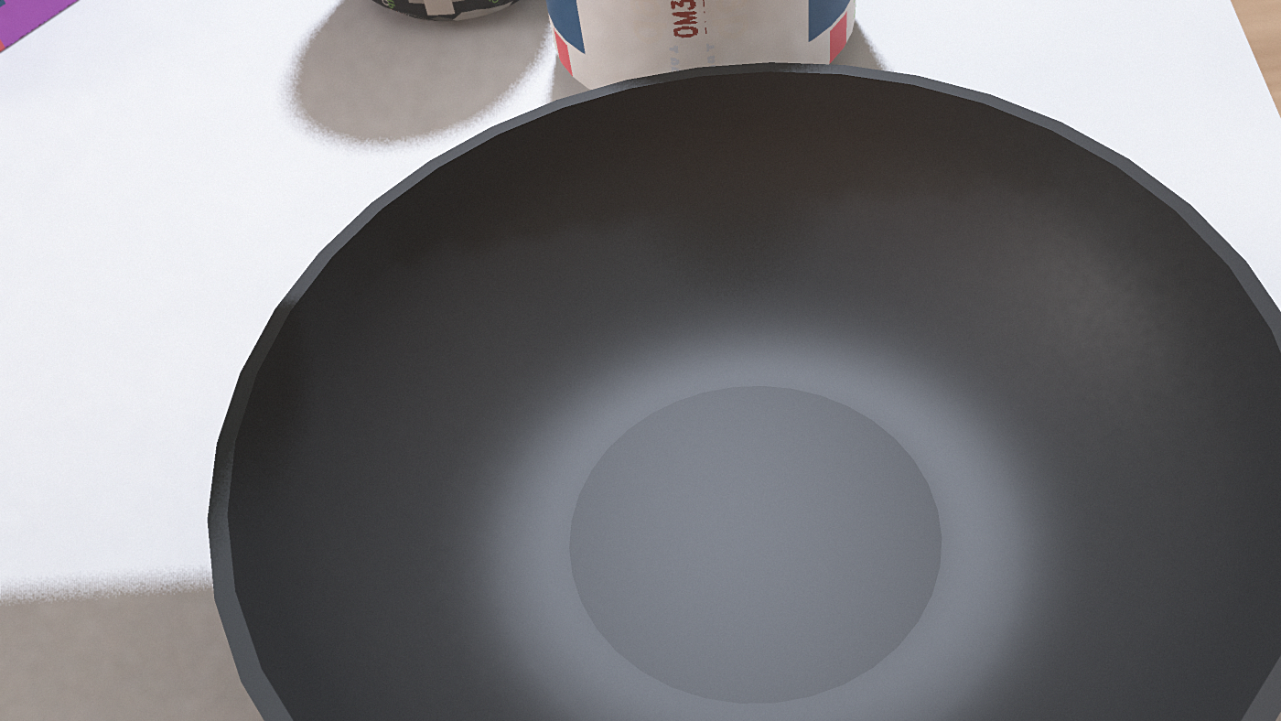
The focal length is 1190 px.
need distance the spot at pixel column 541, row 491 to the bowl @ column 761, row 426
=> Approximately 1.7in
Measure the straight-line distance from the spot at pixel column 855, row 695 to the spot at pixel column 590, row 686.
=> Approximately 1.7in
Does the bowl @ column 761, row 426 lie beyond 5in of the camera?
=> Yes
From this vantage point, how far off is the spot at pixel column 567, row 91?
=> Approximately 12.2in
